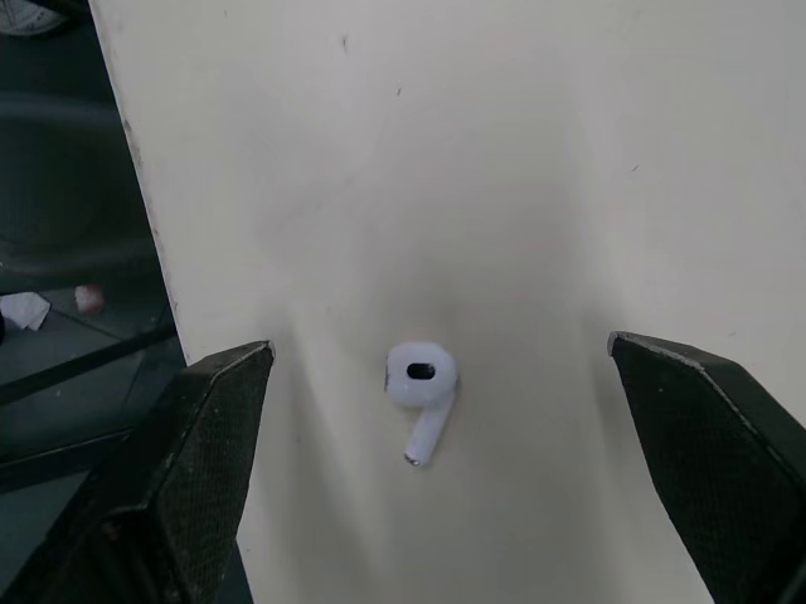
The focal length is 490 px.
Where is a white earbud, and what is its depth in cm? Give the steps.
Location: (421, 370)
Edge pixels: (421, 342), (421, 463)
Span in the image = 463 - 342 = 121 px
Actual span ≈ 3.2 cm
Depth = focal length × actual span / span in the image = 490 × 3.2 / 121 = 13.0 cm
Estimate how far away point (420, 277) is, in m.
0.121
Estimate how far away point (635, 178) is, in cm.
11.8
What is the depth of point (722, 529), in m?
0.068
